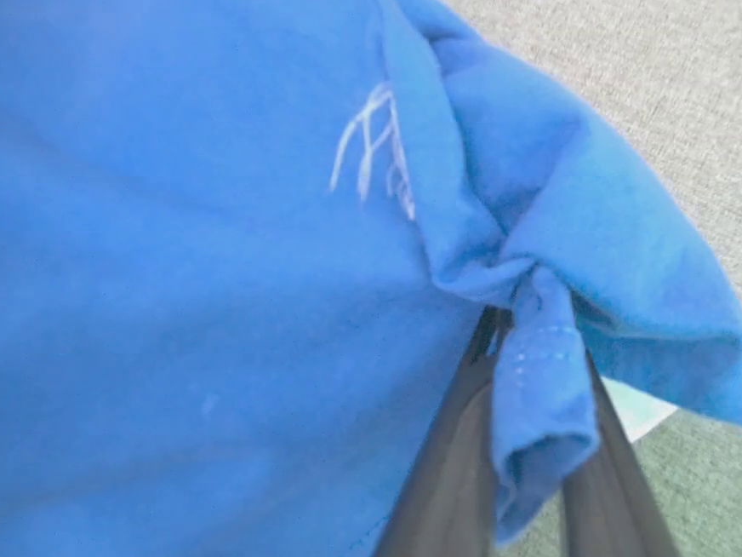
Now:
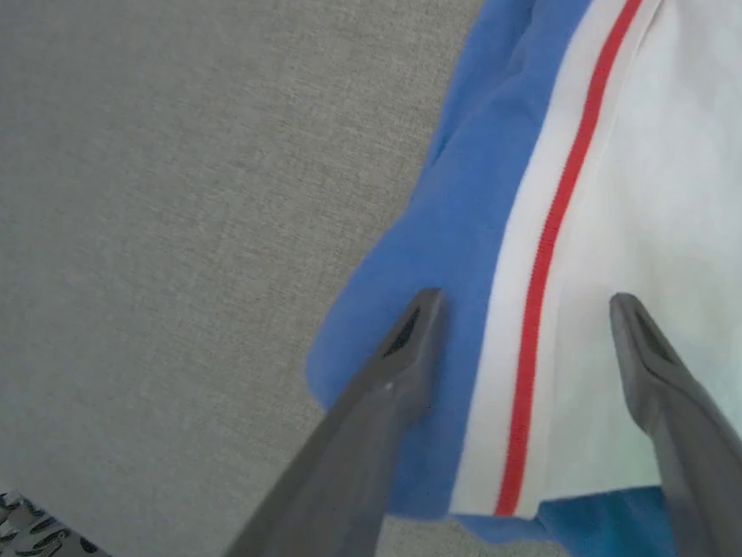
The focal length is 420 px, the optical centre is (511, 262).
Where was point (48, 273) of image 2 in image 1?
out of view
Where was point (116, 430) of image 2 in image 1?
out of view
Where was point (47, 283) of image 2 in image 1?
out of view
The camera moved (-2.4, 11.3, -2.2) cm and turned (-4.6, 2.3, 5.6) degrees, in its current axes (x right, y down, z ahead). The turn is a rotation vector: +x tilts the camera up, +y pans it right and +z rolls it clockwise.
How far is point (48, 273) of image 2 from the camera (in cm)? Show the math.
In image 1: out of view, so can't triangulate
Depth ≈ 14.8 cm
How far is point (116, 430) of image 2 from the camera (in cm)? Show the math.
In image 1: out of view, so can't triangulate
Depth ≈ 14.1 cm
